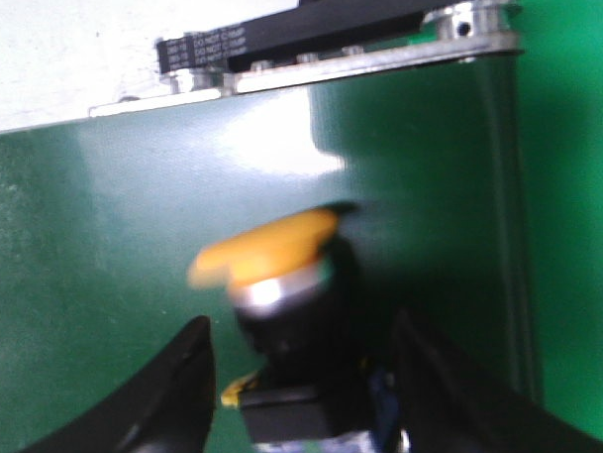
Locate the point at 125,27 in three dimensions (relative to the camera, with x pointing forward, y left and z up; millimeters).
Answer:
(218, 79, 89)

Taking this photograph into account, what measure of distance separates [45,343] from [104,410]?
111 millimetres

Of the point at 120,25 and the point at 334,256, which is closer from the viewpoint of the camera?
the point at 334,256

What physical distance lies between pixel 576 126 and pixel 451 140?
8.7 centimetres

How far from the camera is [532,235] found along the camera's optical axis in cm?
20.1

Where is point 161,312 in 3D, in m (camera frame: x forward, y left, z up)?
(0.161, 0.046, -0.028)

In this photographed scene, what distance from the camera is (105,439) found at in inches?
2.66

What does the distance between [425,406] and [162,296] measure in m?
0.106

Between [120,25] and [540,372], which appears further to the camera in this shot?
[120,25]

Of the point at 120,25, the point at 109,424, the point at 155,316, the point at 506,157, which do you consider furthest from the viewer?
the point at 120,25

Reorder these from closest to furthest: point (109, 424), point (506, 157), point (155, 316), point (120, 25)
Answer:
1. point (109, 424)
2. point (506, 157)
3. point (155, 316)
4. point (120, 25)

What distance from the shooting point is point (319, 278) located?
0.117 meters

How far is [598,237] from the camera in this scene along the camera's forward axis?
0.647ft

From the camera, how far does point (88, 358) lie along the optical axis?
16.7cm

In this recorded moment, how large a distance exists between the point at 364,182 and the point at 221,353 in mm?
71

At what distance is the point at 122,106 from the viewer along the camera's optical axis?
0.156 metres

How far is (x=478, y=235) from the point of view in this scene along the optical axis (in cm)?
14.1

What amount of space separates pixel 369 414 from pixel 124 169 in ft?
0.340

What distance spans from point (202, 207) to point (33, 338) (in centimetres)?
7.7

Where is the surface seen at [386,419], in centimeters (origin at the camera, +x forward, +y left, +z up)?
(10.1, -1.7, -3.9)

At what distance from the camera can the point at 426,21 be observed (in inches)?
5.49

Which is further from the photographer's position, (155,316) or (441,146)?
(155,316)

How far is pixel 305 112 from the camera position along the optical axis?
0.472 ft
